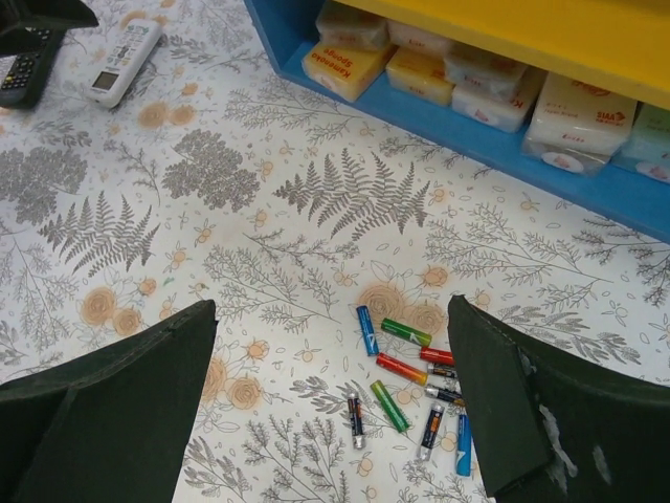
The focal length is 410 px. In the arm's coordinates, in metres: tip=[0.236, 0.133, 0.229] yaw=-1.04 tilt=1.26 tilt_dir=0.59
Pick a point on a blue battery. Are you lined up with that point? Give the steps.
Blue battery: at (363, 313)
Where the gripper would land if lowered straight down: (384, 373)
Offset right in the picture ≈ -0.015 m
Offset up in the picture ≈ 0.049 m
Picture right, in the arm's axes = (cos(yaw), sin(yaw)) = (cos(-1.04), sin(-1.04)) = (0.506, -0.862)
Picture up, in the arm's axes = (-sin(yaw), cos(yaw)) = (0.862, 0.506)
Move = offset right × picture right + offset up × picture up = -0.015 × (0.506, -0.862) + 0.049 × (0.862, 0.506) = (0.035, 0.038) m
Target = tip + move = (0.236, 0.133) + (0.035, 0.038) = (0.271, 0.171) m
Length of the move = √(0.035² + 0.038²) = 0.052 m
Lined up (within 0.02 m)? 0.052 ≥ 0.02, so no
